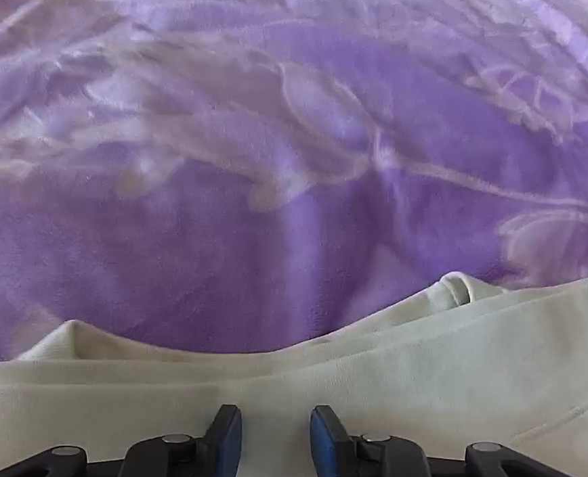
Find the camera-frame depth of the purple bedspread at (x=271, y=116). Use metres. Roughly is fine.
The purple bedspread at (x=271, y=116) is at a depth of 0.24 metres.
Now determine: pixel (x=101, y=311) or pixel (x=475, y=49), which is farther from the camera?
Out of pixel (x=101, y=311) and pixel (x=475, y=49), the one further from the camera is pixel (x=475, y=49).
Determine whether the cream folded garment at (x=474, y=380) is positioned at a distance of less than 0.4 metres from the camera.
Yes
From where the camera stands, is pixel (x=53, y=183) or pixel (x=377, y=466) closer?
Between pixel (x=53, y=183) and pixel (x=377, y=466), the one closer to the camera is pixel (x=377, y=466).
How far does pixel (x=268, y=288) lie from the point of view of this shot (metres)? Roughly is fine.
The camera's distance to pixel (x=268, y=288) comes out to 0.18 metres.
